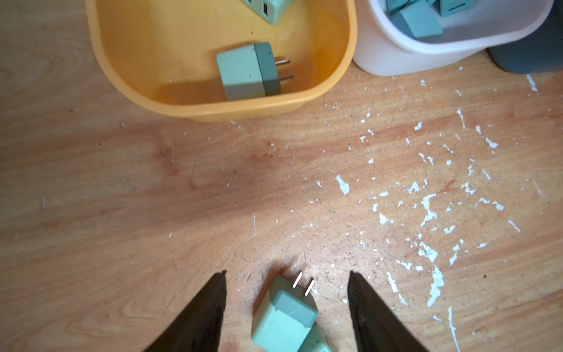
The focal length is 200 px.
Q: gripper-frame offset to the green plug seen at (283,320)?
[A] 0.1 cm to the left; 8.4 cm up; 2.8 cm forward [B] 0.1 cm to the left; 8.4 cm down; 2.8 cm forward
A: B
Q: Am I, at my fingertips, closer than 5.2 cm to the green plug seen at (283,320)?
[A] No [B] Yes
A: A
